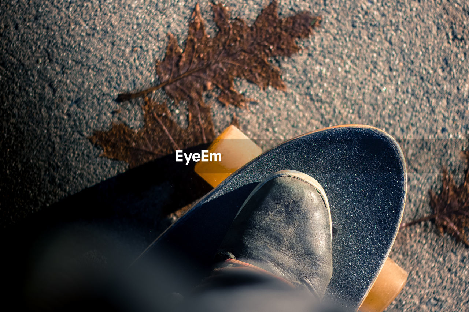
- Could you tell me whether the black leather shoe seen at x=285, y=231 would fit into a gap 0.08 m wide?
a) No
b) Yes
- a)
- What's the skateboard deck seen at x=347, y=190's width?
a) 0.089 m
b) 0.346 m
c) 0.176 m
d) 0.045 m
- c)
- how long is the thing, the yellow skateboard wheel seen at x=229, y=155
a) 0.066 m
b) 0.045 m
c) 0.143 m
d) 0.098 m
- a)
